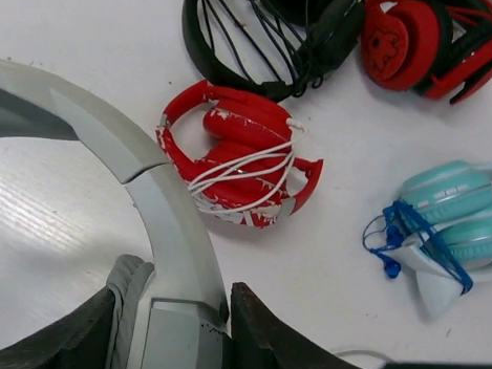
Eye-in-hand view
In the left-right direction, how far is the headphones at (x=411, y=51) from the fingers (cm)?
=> 22.2 cm to the right, roughly.
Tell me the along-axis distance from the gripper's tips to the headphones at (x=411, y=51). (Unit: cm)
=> That'd be 32.7 cm.
